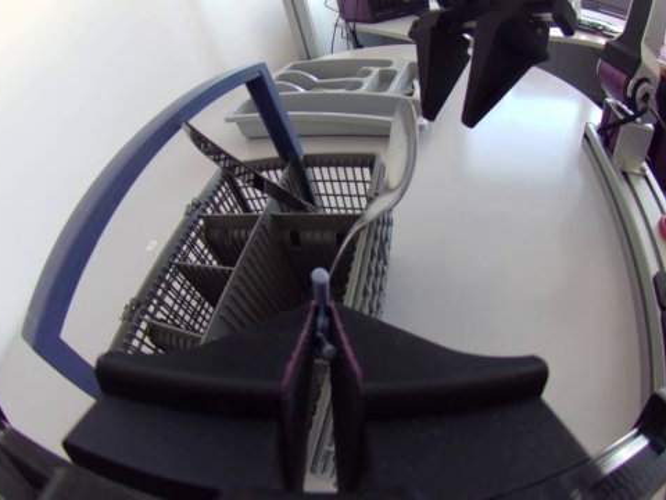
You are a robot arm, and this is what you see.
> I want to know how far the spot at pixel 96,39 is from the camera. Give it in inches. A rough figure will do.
Roughly 17 in.
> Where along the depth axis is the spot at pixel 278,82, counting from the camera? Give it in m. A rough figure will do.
Maybe 0.58 m.
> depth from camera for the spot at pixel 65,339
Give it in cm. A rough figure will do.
I'd estimate 33 cm.
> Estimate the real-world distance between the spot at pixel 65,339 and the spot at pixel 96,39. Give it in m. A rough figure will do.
0.62 m
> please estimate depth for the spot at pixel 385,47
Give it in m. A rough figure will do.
About 0.79 m from the camera.
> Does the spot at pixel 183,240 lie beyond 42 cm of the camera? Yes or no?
No.
